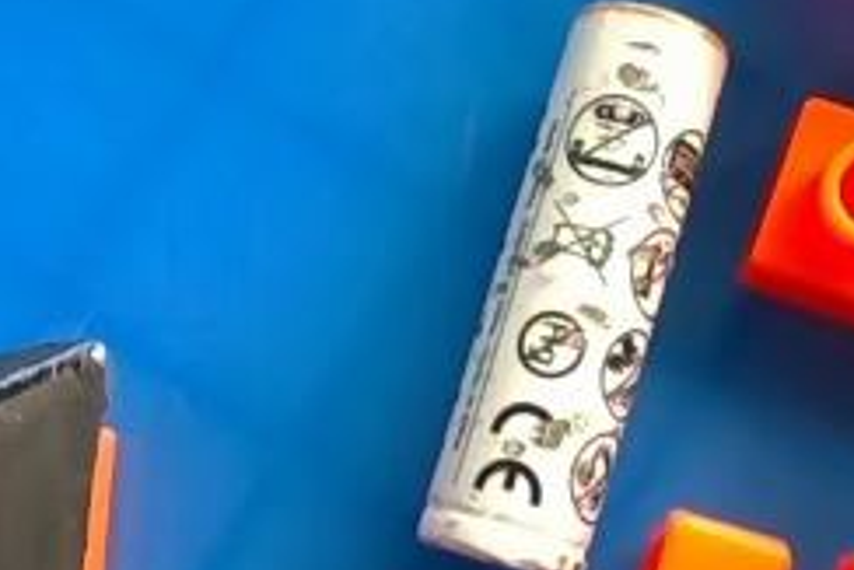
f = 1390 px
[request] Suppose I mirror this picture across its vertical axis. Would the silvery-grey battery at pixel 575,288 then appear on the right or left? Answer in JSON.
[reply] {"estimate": "left"}
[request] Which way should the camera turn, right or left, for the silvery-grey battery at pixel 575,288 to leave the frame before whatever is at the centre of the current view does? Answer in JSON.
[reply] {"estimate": "left"}
